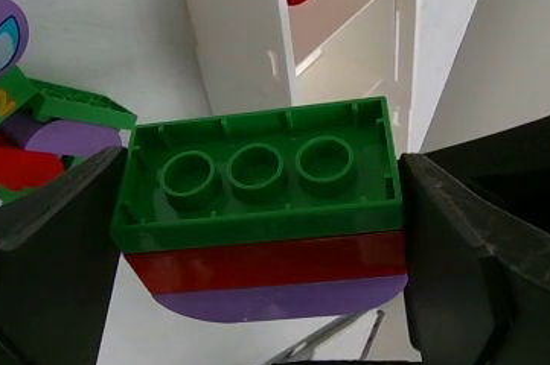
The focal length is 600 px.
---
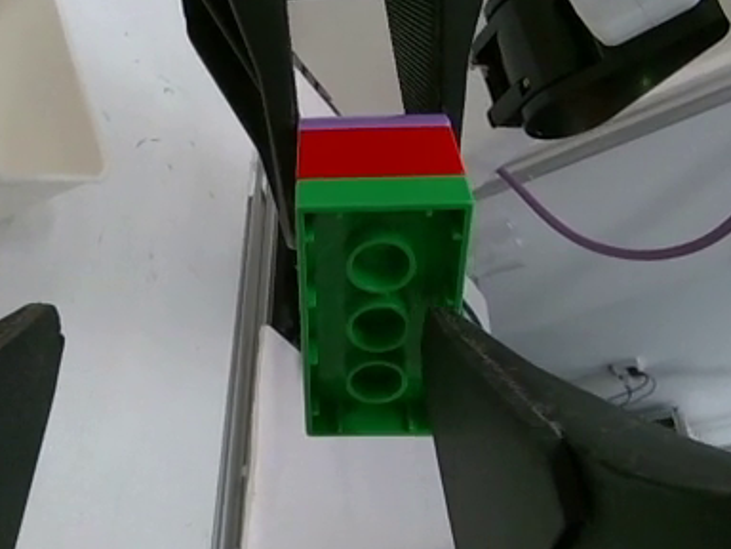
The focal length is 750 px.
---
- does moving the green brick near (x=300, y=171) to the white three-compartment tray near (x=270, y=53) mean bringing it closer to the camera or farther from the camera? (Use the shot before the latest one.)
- Farther.
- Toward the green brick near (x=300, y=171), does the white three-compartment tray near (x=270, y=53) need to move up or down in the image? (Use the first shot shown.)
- Down.
